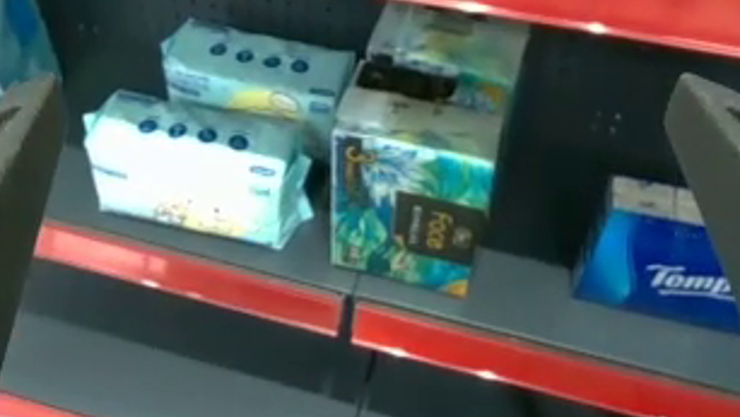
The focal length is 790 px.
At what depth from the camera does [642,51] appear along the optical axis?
0.77 m

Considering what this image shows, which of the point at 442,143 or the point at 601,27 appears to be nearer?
the point at 601,27

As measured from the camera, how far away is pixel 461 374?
3.439 ft

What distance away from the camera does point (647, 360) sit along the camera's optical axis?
697 millimetres

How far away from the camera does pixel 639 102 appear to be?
2.647 ft

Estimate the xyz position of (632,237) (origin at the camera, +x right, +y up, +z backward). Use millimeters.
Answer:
(210, -21, -656)

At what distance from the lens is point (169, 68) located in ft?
2.50

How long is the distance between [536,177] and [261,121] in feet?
0.98

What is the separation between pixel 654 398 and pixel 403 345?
0.21 meters

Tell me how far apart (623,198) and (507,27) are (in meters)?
0.17

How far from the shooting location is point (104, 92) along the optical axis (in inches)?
33.66

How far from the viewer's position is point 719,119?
12.0 centimetres

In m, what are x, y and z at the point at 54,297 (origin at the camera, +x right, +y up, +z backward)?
(-0.430, -0.121, -1.066)

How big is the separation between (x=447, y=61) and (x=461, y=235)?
0.14 metres

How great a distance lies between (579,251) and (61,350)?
66.1 centimetres

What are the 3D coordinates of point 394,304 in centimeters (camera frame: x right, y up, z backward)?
(2.0, -8.3, -71.0)

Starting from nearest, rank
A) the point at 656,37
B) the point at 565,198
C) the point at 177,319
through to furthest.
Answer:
the point at 656,37
the point at 565,198
the point at 177,319

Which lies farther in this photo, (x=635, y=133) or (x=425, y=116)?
(x=635, y=133)

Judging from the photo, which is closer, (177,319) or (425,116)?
(425,116)

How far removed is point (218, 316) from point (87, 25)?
41.7cm

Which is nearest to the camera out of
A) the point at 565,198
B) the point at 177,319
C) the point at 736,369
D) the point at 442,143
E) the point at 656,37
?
the point at 656,37

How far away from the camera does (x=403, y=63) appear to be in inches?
25.53

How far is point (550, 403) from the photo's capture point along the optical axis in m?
1.04
